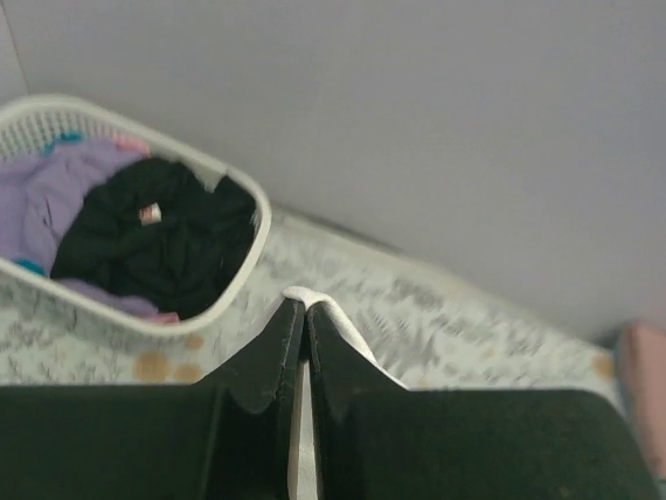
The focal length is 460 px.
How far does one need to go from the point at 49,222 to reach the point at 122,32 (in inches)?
9.06

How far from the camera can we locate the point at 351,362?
9.1 cm

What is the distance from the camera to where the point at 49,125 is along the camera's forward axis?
563 mm

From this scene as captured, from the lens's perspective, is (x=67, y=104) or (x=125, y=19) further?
(x=67, y=104)

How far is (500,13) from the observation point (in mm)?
426

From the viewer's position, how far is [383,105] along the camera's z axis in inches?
20.60

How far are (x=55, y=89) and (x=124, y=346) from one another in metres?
0.361

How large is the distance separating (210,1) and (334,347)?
1.561ft

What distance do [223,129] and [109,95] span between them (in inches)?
6.17

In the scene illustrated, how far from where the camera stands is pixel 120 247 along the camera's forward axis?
464mm

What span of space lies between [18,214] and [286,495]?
0.551 metres

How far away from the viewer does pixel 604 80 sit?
0.452m

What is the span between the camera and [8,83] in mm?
547

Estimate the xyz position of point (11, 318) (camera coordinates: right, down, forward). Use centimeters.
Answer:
(-35.7, 7.6, 48.3)

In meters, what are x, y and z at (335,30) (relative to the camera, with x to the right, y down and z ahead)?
(0.003, -0.223, 0.467)

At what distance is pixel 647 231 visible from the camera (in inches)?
22.61

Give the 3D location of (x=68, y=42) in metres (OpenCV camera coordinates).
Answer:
(-0.316, -0.248, 0.528)

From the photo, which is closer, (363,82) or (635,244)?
(363,82)

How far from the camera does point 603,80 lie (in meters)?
0.452

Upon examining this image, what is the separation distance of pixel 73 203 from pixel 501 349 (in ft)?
1.920

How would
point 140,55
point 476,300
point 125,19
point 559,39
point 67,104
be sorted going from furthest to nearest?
1. point 476,300
2. point 67,104
3. point 140,55
4. point 125,19
5. point 559,39

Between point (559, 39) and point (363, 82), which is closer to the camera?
point (559, 39)

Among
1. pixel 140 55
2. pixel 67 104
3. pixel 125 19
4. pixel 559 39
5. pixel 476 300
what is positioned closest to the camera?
pixel 559 39
